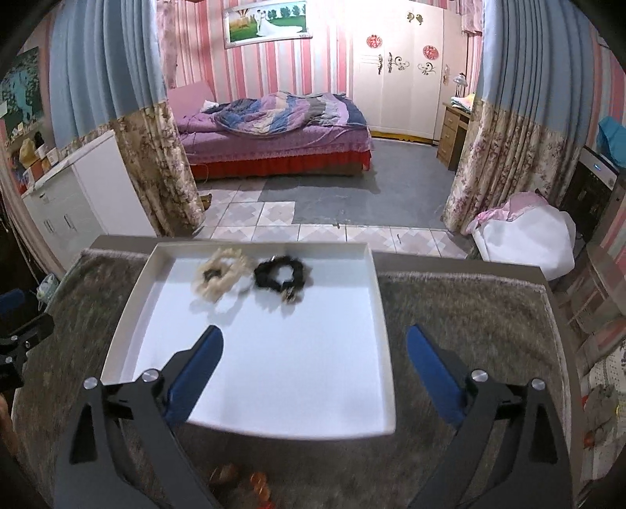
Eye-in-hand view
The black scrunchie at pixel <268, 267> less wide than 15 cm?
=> yes
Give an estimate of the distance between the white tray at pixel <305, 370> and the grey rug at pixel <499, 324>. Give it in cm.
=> about 27.4 cm
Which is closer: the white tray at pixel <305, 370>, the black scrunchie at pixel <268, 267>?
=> the white tray
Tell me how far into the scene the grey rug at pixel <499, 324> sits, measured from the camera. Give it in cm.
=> about 25.8 cm
